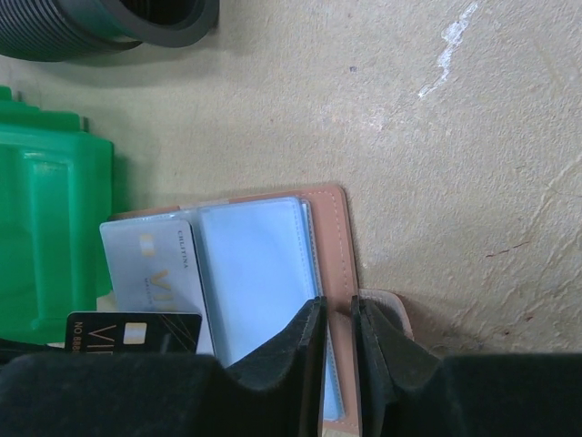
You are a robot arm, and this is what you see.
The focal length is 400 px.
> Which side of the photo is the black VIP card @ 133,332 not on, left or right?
right
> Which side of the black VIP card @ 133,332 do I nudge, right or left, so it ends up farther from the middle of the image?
right
